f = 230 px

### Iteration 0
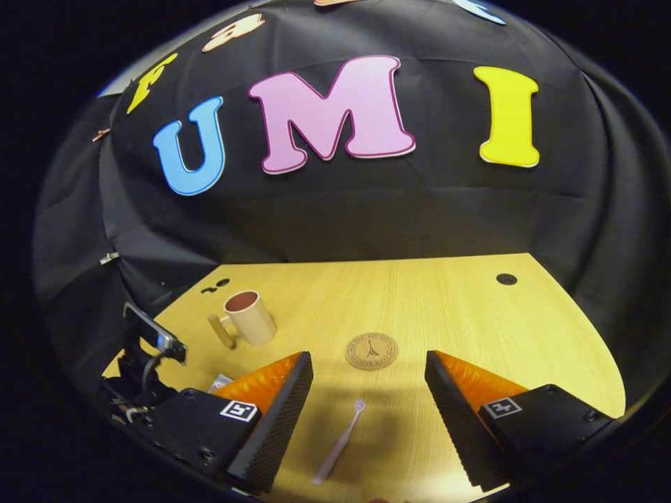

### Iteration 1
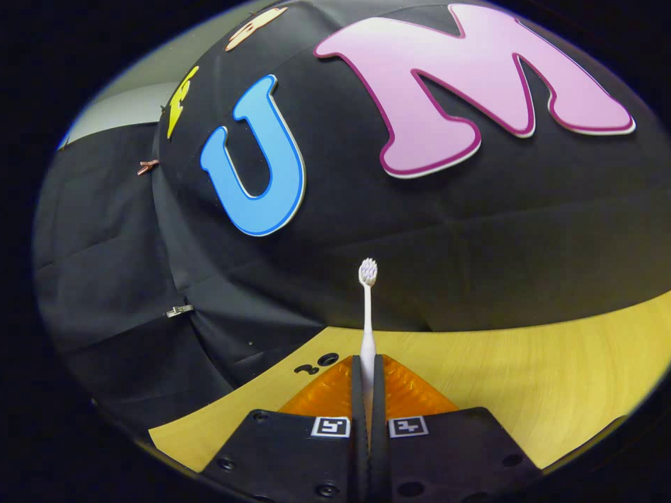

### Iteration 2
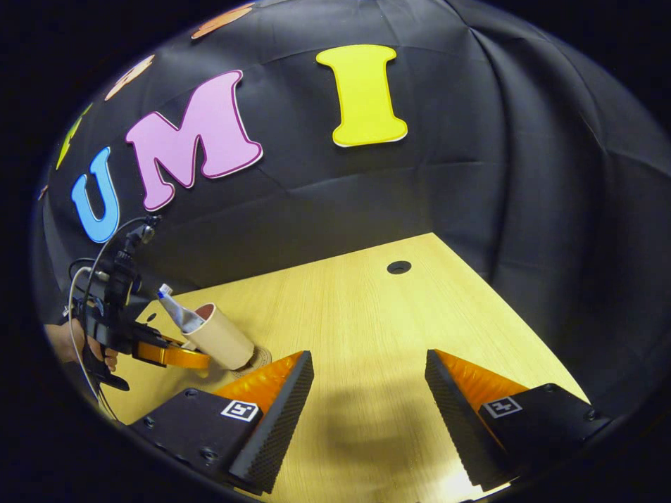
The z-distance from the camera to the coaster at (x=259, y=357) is 13.3 inches.
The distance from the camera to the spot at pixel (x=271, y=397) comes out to 3.3 inches.
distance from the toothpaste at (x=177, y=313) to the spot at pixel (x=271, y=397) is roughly 10.0 inches
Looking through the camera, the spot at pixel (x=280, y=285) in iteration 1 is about 21.1 inches away.
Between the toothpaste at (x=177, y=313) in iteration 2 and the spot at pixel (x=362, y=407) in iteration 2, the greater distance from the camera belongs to the toothpaste at (x=177, y=313) in iteration 2.
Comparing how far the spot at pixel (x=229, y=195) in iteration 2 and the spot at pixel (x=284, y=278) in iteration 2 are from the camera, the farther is the spot at pixel (x=284, y=278) in iteration 2.
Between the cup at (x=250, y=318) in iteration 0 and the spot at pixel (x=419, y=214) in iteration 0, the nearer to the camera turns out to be the cup at (x=250, y=318) in iteration 0.
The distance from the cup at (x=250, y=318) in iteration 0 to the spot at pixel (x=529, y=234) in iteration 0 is 28.3 inches.
